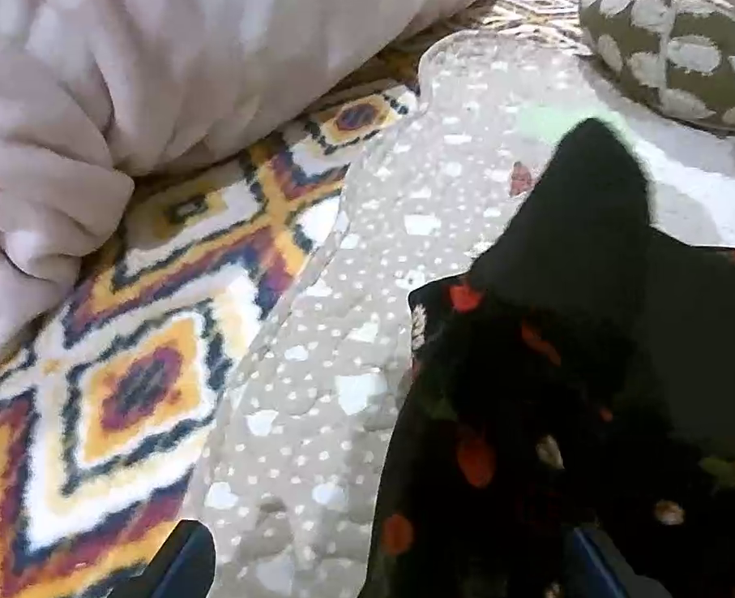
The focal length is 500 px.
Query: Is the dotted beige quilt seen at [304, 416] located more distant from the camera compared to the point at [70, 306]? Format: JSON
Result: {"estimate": false}
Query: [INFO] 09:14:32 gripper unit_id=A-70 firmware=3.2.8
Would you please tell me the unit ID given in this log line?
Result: The unit ID given in the log line is A-70.
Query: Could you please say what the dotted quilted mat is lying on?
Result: The dotted quilted mat is lying on the colourful patterned rug.
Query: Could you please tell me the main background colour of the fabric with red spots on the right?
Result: Black
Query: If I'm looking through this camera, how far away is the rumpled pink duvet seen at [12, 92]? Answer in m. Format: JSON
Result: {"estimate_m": 0.157}
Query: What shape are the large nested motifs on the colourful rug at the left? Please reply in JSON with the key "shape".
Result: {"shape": "diamond"}
